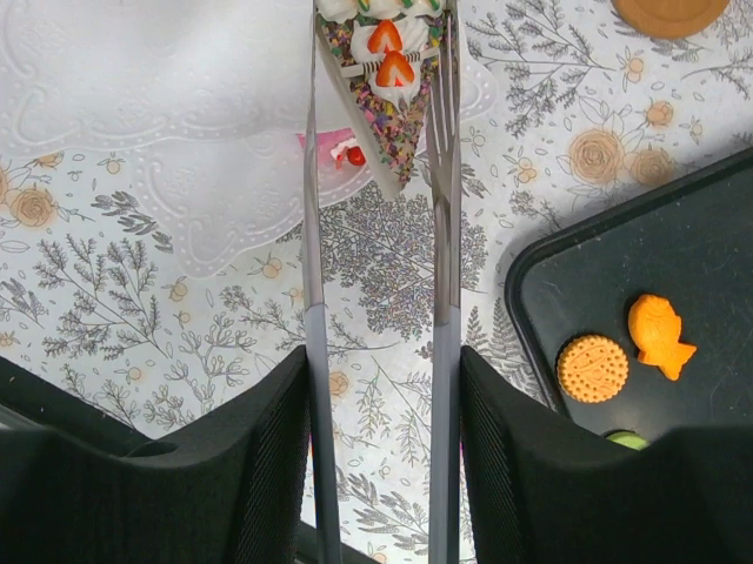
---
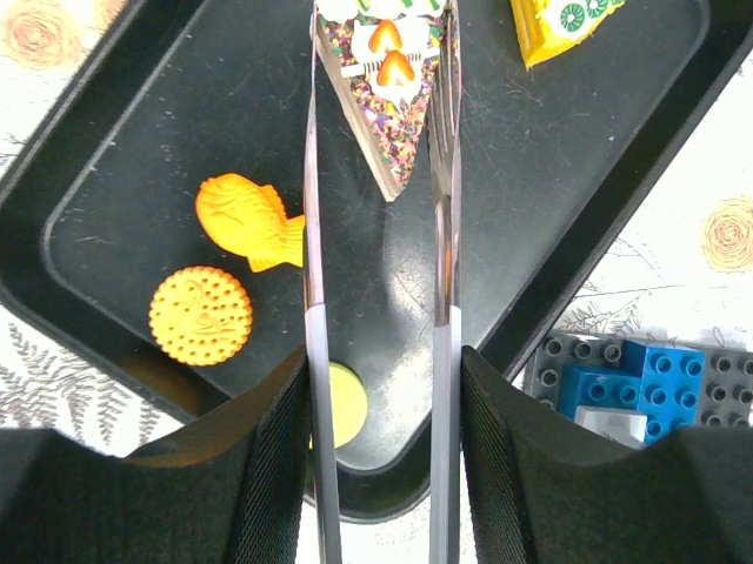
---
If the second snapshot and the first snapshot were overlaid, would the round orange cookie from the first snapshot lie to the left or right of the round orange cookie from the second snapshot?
Right.
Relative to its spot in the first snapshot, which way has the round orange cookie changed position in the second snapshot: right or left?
Left.
